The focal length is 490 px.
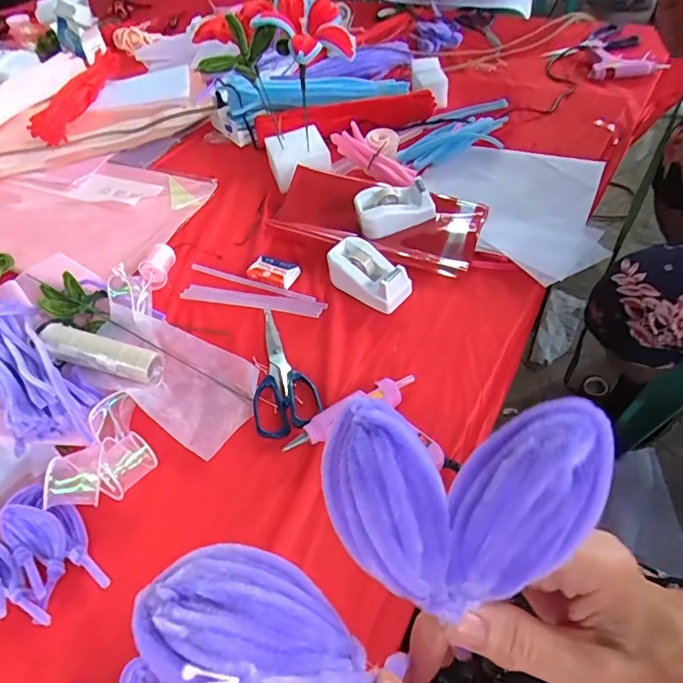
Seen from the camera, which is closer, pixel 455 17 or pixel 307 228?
pixel 307 228

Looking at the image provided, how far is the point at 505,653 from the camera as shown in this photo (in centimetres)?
17.1

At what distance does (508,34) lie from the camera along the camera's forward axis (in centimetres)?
96.3

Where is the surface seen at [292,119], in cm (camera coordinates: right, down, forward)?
(-8.0, -36.0, 78.5)

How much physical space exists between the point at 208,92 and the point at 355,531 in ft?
3.083

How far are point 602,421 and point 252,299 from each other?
0.512 metres

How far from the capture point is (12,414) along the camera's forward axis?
465 millimetres

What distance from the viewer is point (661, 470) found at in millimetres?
917

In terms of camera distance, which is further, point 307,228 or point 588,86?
point 588,86

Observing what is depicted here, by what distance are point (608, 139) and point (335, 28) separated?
1.431ft

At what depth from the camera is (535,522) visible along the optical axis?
0.135 metres

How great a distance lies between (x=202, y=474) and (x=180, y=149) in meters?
0.630

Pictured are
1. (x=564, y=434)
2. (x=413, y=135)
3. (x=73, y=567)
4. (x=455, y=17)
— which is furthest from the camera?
(x=455, y=17)

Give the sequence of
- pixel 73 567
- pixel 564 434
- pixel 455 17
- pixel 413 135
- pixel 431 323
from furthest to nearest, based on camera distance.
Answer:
pixel 455 17
pixel 413 135
pixel 431 323
pixel 73 567
pixel 564 434

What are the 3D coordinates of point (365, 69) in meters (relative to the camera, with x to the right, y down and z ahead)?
(0.044, -0.504, 0.899)

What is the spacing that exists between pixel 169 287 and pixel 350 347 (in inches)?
10.57

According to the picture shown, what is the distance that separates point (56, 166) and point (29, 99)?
8.40 inches

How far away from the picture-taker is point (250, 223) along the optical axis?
705 millimetres

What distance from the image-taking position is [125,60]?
1058mm

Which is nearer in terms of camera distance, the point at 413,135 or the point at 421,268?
the point at 421,268

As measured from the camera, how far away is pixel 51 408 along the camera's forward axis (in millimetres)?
471

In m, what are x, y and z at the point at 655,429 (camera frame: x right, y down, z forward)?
(0.523, 0.146, 0.810)

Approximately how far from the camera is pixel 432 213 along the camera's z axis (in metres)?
0.640
